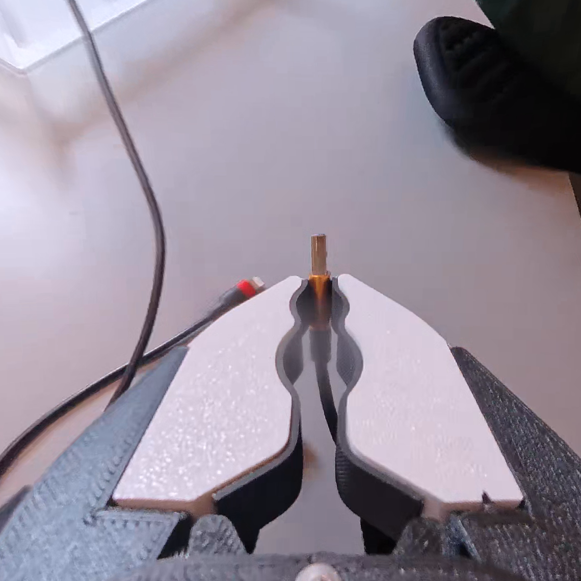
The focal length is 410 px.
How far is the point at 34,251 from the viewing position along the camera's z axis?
21.1 centimetres

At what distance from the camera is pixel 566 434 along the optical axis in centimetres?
21.2

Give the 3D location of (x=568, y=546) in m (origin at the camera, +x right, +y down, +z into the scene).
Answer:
(0.040, 0.036, 0.054)

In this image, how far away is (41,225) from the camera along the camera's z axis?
219mm

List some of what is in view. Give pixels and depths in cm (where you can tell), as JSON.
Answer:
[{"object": "USB plug", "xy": [322, 300], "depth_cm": 13.3}, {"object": "long black cable", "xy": [128, 148]}, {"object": "black armrest", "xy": [494, 85], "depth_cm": 32.4}]

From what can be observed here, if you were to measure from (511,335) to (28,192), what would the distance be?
0.915 feet

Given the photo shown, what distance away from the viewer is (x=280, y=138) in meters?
0.28

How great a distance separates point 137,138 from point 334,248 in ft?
0.44

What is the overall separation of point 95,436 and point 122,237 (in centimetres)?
16.5

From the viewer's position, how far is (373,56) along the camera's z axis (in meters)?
0.35

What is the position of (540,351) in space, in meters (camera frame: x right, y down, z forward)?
(0.153, 0.037, 0.235)

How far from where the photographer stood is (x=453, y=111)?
301 mm

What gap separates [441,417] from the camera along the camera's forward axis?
75mm

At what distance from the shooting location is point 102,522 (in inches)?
2.42
